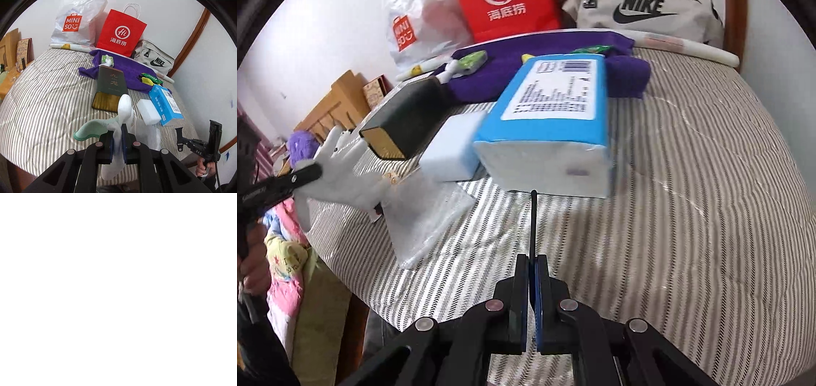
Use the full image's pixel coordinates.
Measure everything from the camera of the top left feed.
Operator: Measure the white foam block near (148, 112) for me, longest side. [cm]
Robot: approximately 9 centimetres
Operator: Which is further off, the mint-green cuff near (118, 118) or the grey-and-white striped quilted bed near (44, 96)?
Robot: the grey-and-white striped quilted bed
